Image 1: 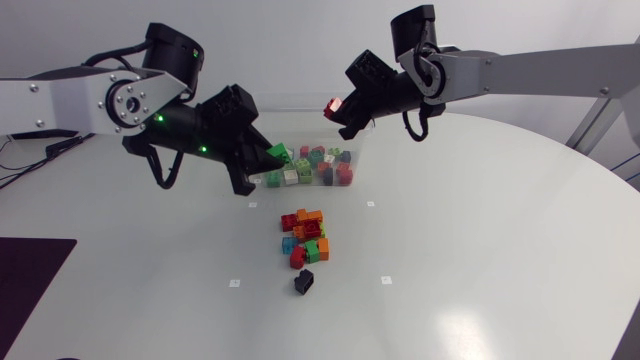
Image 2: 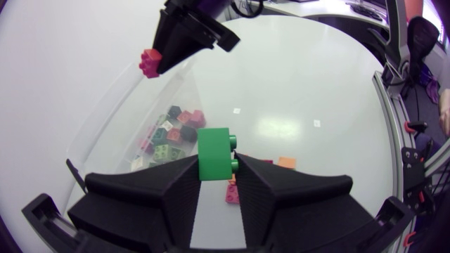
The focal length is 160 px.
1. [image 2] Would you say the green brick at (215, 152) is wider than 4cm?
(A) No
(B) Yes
A
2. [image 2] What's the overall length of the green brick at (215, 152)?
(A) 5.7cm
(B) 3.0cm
B
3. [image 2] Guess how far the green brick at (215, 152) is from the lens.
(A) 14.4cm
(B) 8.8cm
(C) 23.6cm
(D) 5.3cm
B
